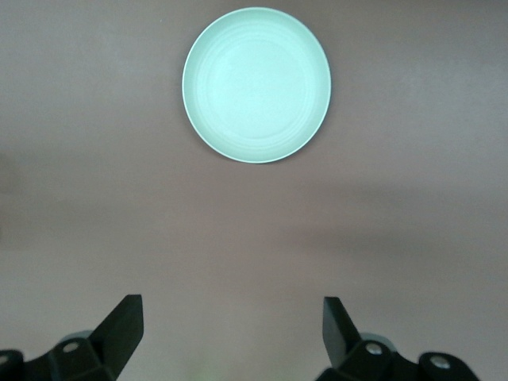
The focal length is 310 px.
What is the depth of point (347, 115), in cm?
49.7
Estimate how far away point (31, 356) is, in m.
0.626
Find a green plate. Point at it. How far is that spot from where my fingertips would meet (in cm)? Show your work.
Where the fingertips would meet: pixel (235, 303), depth ≈ 16.4 cm
Green plate: pixel (257, 85), depth ≈ 48.7 cm
Ahead = object depth − fingertip depth = 48.7 − 16.4 = 32.3 cm
Right of the fingertips ≈ 1.3 cm
Down from the fingertips ≈ -22.9 cm
Total distance = √(ahead² + right² + down²) = √(32.3² + 1.3² + (-22.9)²) = 39.6 cm
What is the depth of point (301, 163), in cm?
51.7
